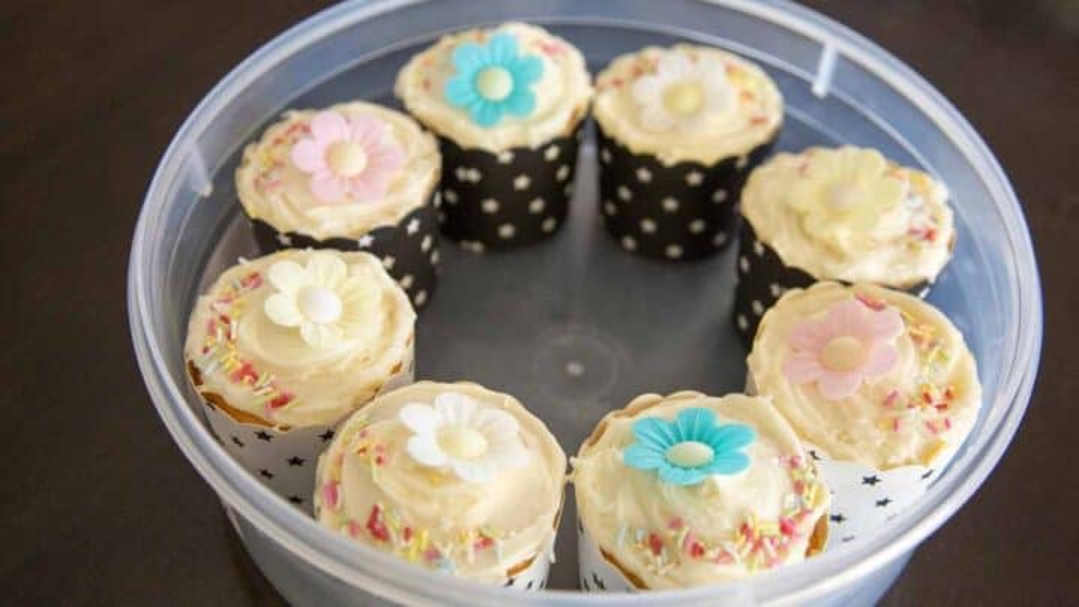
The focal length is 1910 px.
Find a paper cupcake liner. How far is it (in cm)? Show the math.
Pixel: (285, 445)
Edge pixels: (237, 460), (411, 381)
Span in the image = √((411 − 237)² + (460 − 381)²) = 191 px
Actual span ≈ 4.9 cm
Depth = focal length × actual span / span in the image = 1910 × 4.9 / 191 = 49.0 cm
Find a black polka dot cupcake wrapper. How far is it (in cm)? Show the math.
Pixel: (768, 282)
Edge pixels: (738, 282), (929, 284)
Span in the image = √((929 − 738)² + (284 − 282)²) = 191 px
Actual span ≈ 5.4 cm
Depth = focal length × actual span / span in the image = 1910 × 5.4 / 191 = 54.0 cm
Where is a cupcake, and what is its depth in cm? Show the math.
Pixel: (295, 355)
Edge pixels: (230, 451), (367, 254)
Span in the image = √((367 − 230)² + (451 − 254)²) = 240 px
Actual span ≈ 6.1 cm
Depth = focal length × actual span / span in the image = 1910 × 6.1 / 240 = 48.5 cm
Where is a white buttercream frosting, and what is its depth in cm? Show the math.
Pixel: (441, 496)
Edge pixels: (321, 463), (561, 499)
Span in the image = √((561 − 321)² + (499 − 463)²) = 243 px
Actual span ≈ 5.8 cm
Depth = focal length × actual span / span in the image = 1910 × 5.8 / 243 = 45.6 cm
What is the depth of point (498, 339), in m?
0.550
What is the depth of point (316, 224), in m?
0.521
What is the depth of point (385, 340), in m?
0.494
